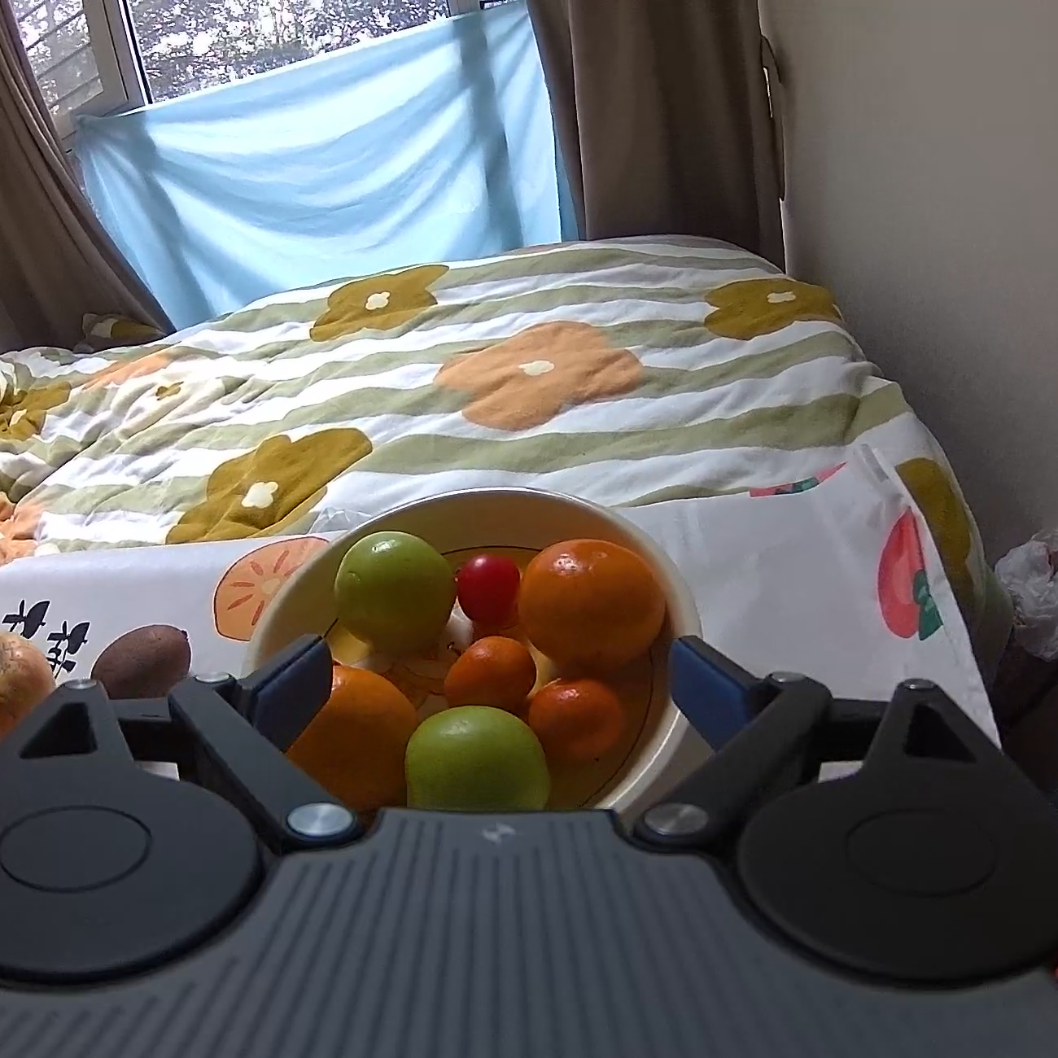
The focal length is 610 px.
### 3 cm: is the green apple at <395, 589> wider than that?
Yes.

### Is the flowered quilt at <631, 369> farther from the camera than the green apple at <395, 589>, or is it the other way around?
flowered quilt

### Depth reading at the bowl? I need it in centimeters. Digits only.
32.1

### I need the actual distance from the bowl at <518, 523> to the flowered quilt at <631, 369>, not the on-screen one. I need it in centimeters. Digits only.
56.5

